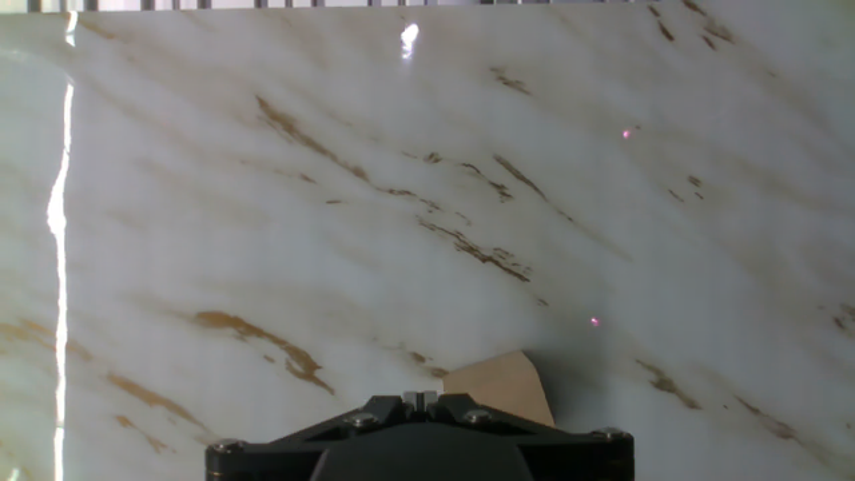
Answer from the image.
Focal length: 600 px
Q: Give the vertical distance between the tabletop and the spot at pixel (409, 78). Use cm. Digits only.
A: 0
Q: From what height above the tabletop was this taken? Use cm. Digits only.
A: 41
